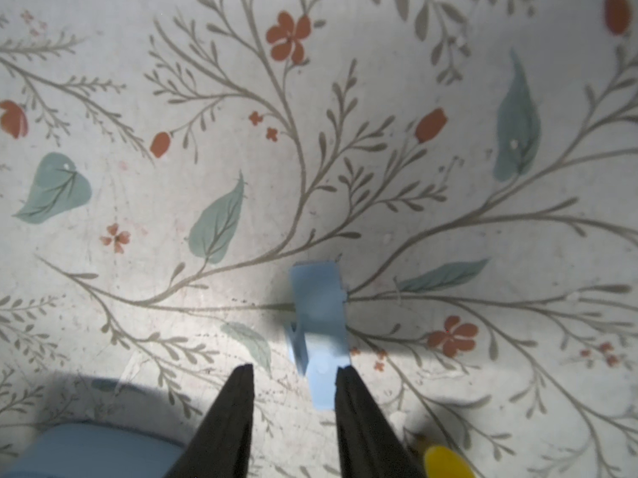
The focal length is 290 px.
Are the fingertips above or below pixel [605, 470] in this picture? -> above
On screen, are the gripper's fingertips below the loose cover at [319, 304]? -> yes
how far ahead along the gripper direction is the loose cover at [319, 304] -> 1.9 cm
